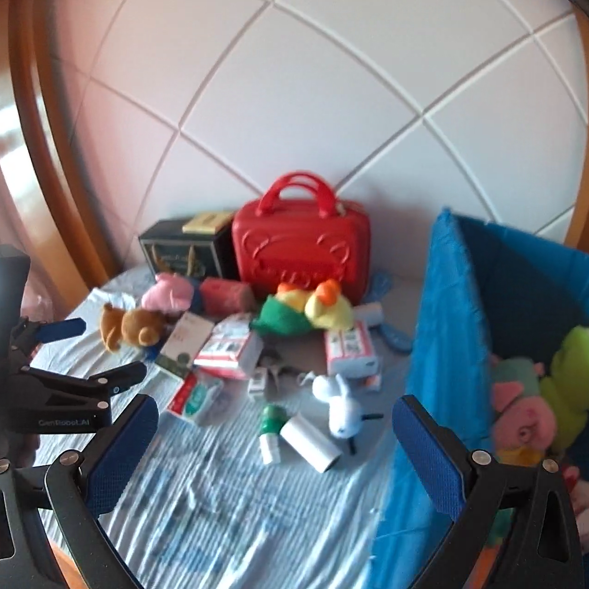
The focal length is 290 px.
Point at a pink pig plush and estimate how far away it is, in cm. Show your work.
Pixel: (171, 295)
Edge pixels: (164, 313), (172, 274)
Size in pixels = √((172 - 164)² + (313 - 274)²) = 40 px
Actual size ≈ 8.5 cm
Distance from the camera = focal length · actual size / size in pixels = 290 · 8.5 / 40 = 61.6 cm
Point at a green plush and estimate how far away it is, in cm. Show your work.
Pixel: (277, 317)
Edge pixels: (260, 311), (302, 334)
Size in pixels = √((302 - 260)² + (334 - 311)²) = 48 px
Actual size ≈ 9.1 cm
Distance from the camera = focal length · actual size / size in pixels = 290 · 9.1 / 48 = 55.0 cm
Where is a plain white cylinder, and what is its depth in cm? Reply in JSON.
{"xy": [303, 436], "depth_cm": 41.4}
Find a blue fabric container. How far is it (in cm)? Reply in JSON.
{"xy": [505, 292], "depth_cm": 38.1}
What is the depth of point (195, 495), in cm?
38.9
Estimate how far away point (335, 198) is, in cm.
54.1
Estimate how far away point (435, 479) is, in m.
0.069
